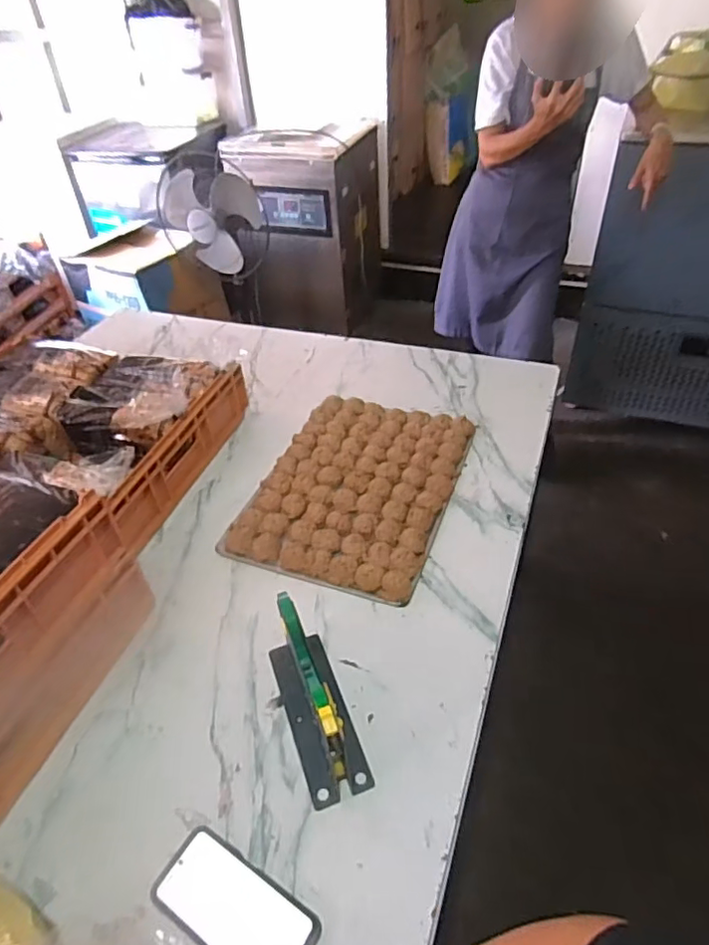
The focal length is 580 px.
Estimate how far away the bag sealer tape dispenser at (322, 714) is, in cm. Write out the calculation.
Edge pixels: (285, 592), (352, 794)
True size ≈ 25.2 cm
Size in the image = √((352 - 285)² + (794 - 592)²) = 213 px
Distance from the camera = focal length · true size / size in the image = 580 · 25.2 / 213 = 68.6 cm
